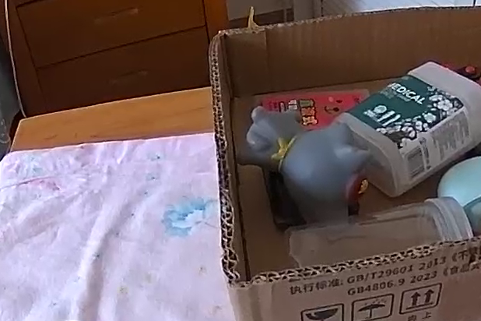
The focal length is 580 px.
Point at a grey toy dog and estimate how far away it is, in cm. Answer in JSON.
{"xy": [319, 164], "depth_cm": 31.1}
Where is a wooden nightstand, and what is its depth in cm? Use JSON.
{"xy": [116, 15], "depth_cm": 111.3}
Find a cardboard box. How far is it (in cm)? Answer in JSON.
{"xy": [298, 315], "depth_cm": 26.3}
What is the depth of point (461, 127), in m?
0.338
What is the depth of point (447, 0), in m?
0.945
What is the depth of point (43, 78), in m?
1.150
